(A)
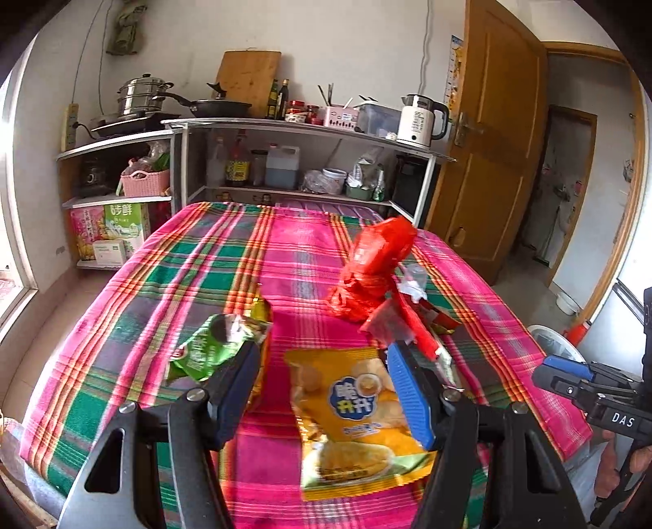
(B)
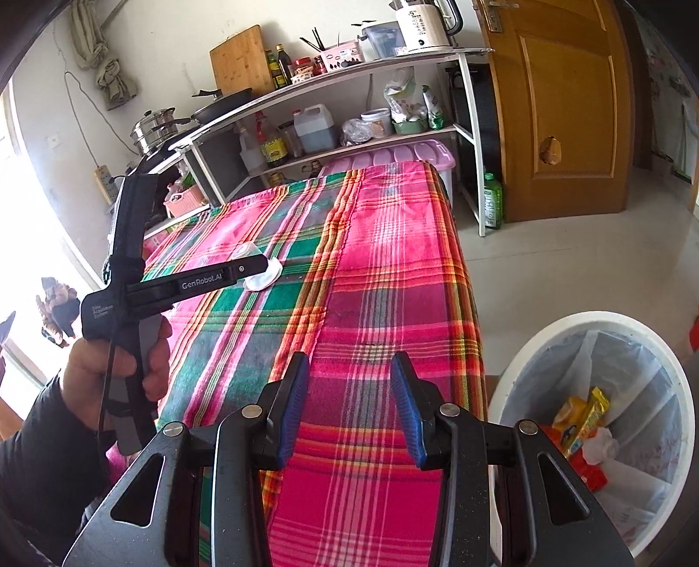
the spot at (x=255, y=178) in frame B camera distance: 1199 mm
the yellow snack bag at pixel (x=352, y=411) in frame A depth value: 165 mm
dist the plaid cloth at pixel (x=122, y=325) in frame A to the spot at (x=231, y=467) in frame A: 171 mm
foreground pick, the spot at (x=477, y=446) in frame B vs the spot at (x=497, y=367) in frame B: The spot at (x=477, y=446) in frame B
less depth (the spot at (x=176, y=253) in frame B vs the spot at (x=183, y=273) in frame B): The spot at (x=183, y=273) in frame B
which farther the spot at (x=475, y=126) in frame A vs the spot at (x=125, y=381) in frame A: The spot at (x=475, y=126) in frame A
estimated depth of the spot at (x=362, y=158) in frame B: 1054 mm
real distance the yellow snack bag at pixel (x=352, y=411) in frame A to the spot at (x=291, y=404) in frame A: 45 mm
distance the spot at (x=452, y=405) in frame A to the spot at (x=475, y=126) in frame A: 1347 mm
